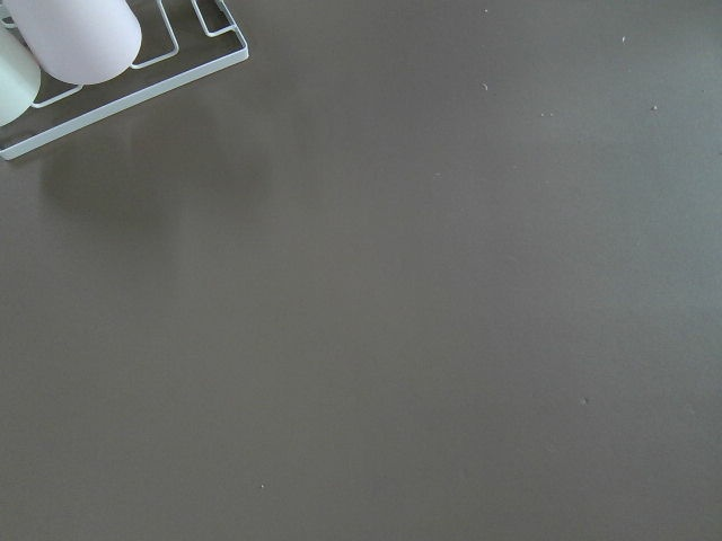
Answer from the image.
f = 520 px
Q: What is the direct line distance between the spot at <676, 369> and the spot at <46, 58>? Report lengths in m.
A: Somewhere around 0.552 m.
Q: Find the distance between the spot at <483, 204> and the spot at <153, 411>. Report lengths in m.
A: Approximately 0.327 m.
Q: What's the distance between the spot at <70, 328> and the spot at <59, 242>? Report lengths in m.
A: I'd say 0.071 m.
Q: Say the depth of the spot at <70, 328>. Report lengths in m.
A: About 0.409 m from the camera.
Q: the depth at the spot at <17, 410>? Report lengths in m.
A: It's roughly 0.392 m from the lens.
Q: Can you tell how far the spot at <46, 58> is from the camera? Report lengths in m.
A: Close to 0.348 m.
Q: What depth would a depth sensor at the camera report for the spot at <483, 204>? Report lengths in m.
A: Estimated at 0.476 m.
